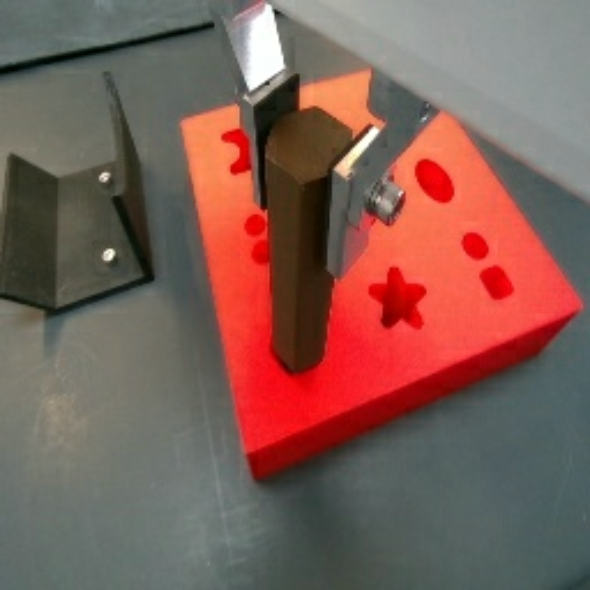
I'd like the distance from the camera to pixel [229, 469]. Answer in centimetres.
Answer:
~23.6 centimetres.
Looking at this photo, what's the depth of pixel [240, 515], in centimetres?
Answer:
~22.5 centimetres.
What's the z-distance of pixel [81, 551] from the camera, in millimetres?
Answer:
~216 millimetres.
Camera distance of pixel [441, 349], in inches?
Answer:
~8.6 inches.
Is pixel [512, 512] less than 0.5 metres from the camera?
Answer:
Yes.
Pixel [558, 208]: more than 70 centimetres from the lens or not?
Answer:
No.
